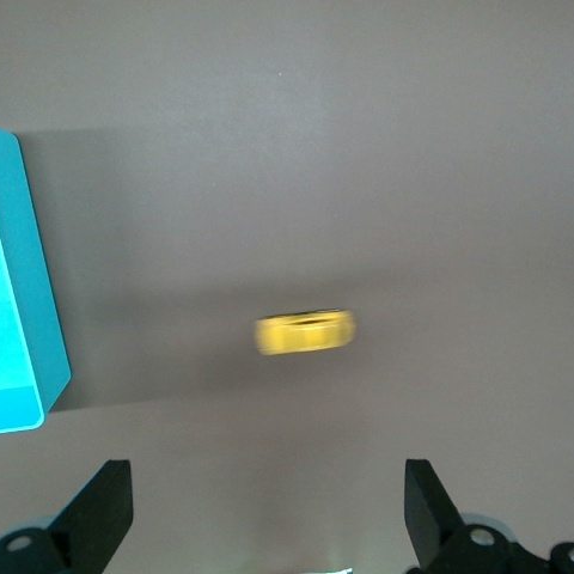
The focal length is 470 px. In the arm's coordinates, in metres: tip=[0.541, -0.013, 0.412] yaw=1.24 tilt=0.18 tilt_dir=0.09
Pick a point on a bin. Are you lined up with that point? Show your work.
Bin: at (34, 274)
Going straight down, the gripper lands at: (265, 259)
Error right in the image ~ -0.247 m
Error up in the image ~ 0.002 m
Image right, in the arm's axes = (cos(yaw), sin(yaw)) = (cos(1.24), sin(1.24)) = (0.325, 0.946)
Image up, in the arm's axes = (-sin(yaw), cos(yaw)) = (-0.946, 0.325)
Move = error right * image right + error up * image up = -0.247 * (0.325, 0.946) + 0.002 * (-0.946, 0.325) = (-0.082, -0.233) m
Goal = tip + move = (0.541, -0.013) + (-0.082, -0.233) = (0.459, -0.246) m
Distance to move = sqrt((-0.082)**2 + (-0.233)**2) = 0.247 m
Lined up (within 0.02 m)? 0.247 >= 0.02, so no
